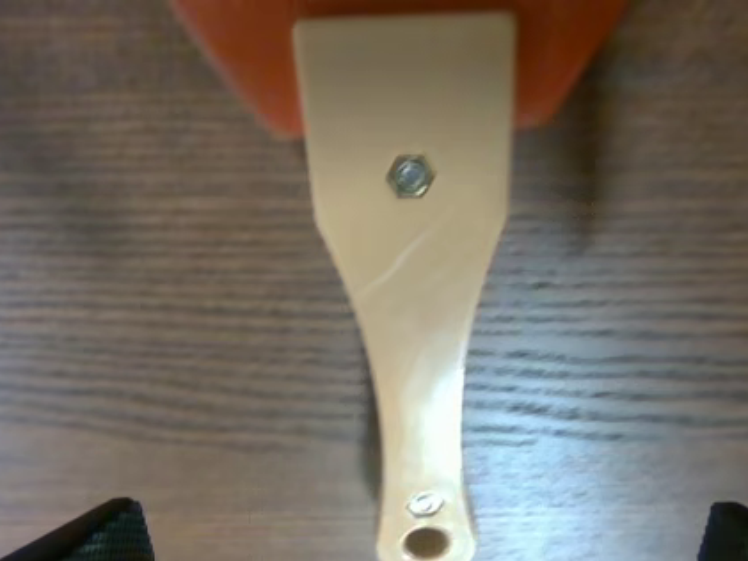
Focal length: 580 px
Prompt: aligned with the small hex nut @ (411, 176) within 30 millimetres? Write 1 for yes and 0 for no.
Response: 0

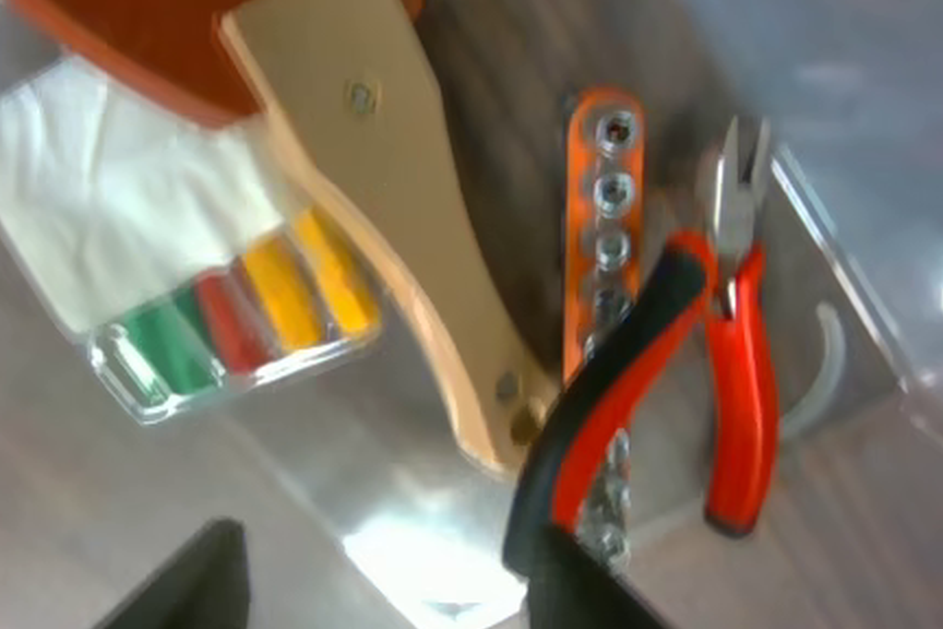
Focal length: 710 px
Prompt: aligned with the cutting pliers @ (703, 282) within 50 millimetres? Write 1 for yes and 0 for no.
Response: 0

